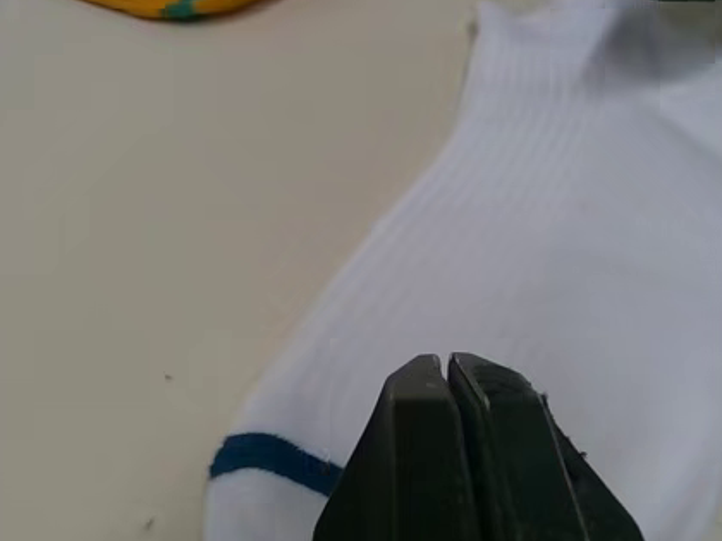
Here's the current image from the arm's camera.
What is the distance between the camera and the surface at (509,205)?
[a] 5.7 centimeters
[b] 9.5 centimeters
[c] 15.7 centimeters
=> [c] 15.7 centimeters
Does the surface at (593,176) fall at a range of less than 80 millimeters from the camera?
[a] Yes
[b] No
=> [b] No
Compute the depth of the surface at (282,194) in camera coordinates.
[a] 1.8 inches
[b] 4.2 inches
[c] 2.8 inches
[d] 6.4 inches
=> [d] 6.4 inches
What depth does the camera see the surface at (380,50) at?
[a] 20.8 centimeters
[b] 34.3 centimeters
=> [a] 20.8 centimeters
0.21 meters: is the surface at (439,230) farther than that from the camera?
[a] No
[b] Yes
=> [a] No
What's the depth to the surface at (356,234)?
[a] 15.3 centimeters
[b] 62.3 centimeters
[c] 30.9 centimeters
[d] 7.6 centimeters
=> [a] 15.3 centimeters
